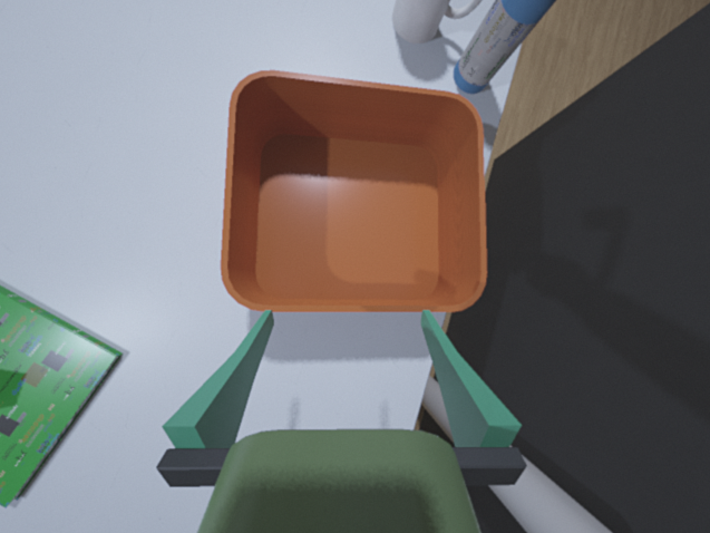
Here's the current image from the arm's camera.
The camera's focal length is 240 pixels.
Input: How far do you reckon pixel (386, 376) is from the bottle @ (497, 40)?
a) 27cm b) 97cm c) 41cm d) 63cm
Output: c
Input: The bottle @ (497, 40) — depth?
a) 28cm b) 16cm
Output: a
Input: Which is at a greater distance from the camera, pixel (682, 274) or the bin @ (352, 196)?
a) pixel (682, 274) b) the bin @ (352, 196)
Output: a
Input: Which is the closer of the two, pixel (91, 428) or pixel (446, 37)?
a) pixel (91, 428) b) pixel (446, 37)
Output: a
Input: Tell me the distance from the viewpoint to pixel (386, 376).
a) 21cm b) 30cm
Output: b
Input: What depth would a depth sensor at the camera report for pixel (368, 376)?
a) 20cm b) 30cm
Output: b
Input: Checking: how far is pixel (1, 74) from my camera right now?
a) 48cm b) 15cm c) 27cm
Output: c
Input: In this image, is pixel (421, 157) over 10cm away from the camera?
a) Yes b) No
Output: a
